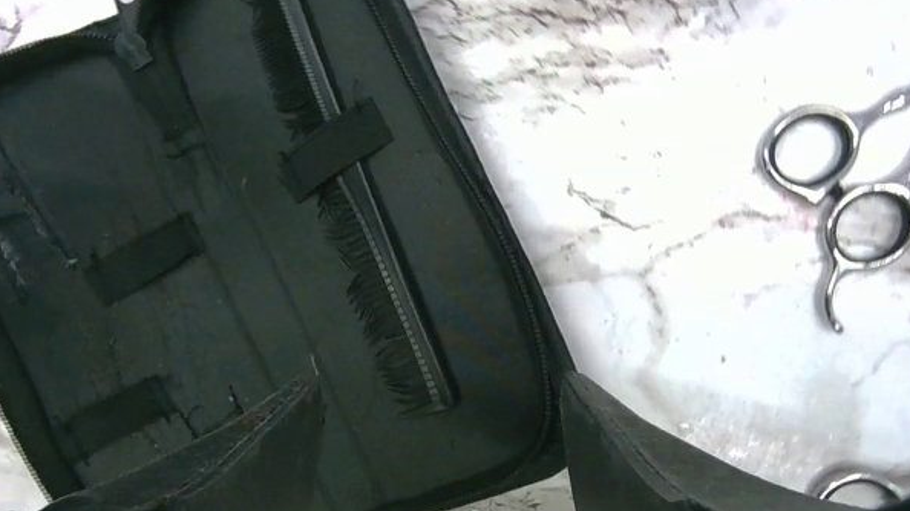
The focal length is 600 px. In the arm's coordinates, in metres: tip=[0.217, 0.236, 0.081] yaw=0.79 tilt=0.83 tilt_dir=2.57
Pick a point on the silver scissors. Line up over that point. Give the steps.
Silver scissors: at (847, 124)
Going straight down, the gripper lands at: (482, 358)
Offset right in the picture ~ 0.113 m
Offset up in the picture ~ 0.072 m
Picture right, in the arm's axes = (cos(yaw), sin(yaw)) = (cos(0.79), sin(0.79)) = (0.704, 0.710)
Picture up, in the arm's axes = (-sin(yaw), cos(yaw)) = (-0.710, 0.704)
Move = offset right * picture right + offset up * picture up = 0.113 * (0.704, 0.710) + 0.072 * (-0.710, 0.704) = (0.028, 0.131) m
New position = tip + move = (0.217, 0.236) + (0.028, 0.131) = (0.245, 0.367) m
Length of the move = sqrt(0.028**2 + 0.131**2) = 0.134 m
Lined up already (within 0.02 m)? 0.134 >= 0.02, so no
